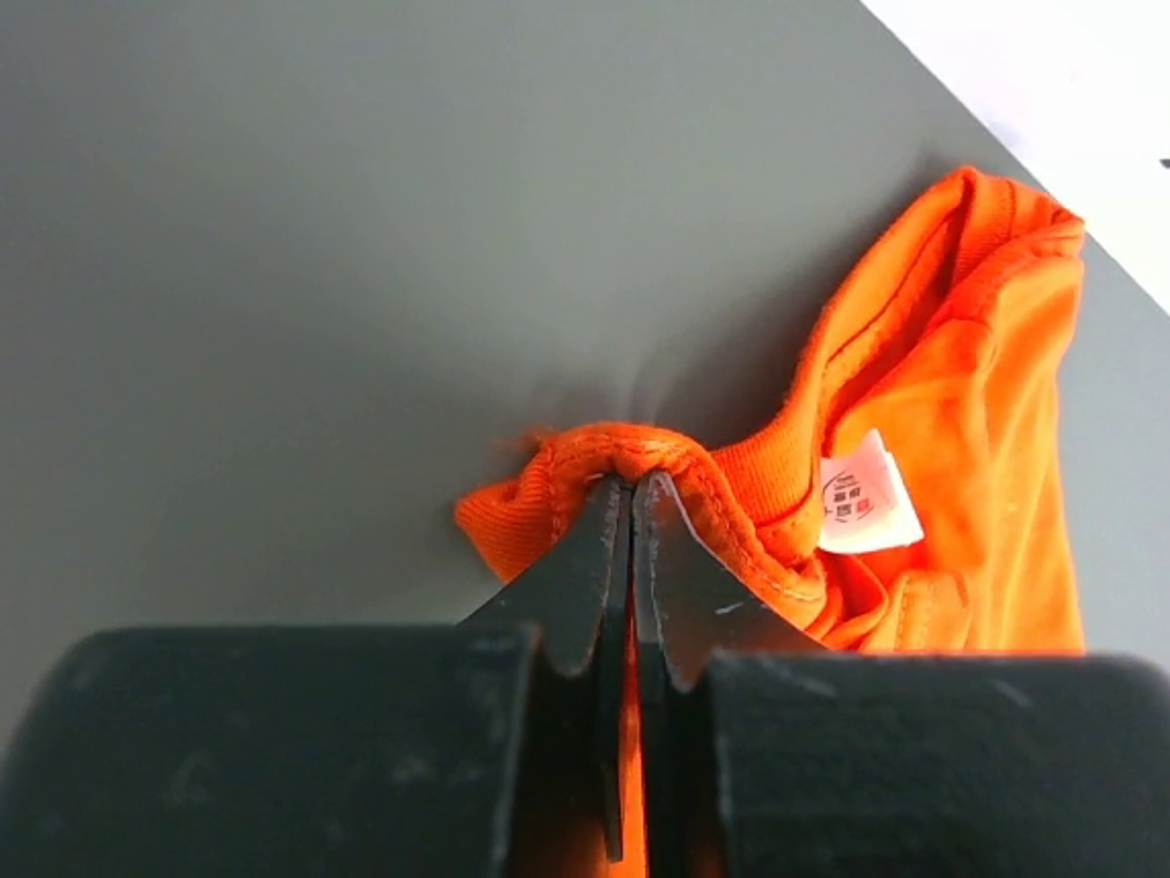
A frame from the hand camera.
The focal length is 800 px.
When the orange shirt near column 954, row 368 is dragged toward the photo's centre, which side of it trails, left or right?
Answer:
right
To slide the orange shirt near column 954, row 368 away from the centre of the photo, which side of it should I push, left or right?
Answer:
left
